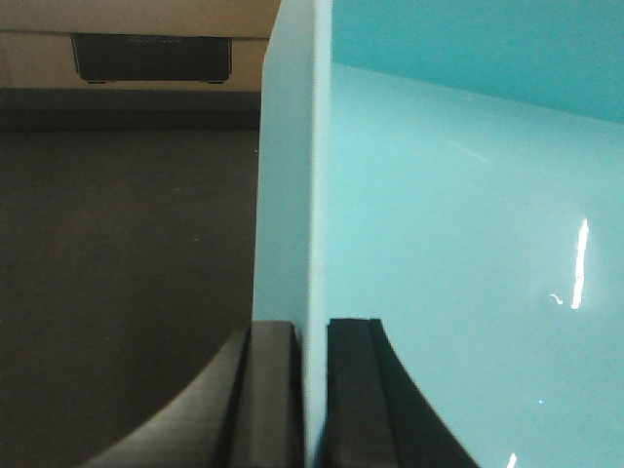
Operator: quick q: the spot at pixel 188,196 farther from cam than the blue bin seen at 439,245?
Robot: Yes.
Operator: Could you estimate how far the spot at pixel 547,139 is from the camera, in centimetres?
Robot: Roughly 26.2 cm.
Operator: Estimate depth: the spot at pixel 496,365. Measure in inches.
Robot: Roughly 8.4 in.
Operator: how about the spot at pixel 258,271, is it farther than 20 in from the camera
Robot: No.
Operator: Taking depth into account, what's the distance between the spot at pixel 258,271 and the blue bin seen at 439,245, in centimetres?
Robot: Roughly 8.4 cm.
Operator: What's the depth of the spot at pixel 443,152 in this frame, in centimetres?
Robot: Roughly 24.1 cm.
